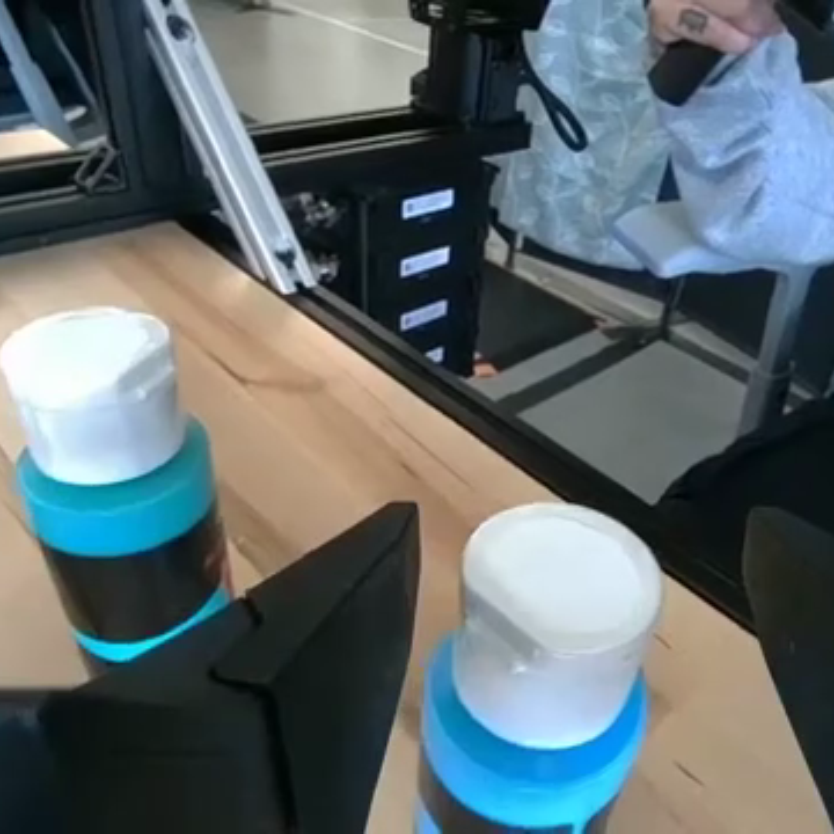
1. Give the depth of the white-capped blue bottle at pixel <536, 661> relative to the camera. Answer in a sentence.
It's roughly 0.093 metres from the lens.
2. How big is the sideways gap from the hand to the white-capped blue bottle at pixel <536, 661>, and which way? Tell me briefly.
0.008 metres left, approximately.
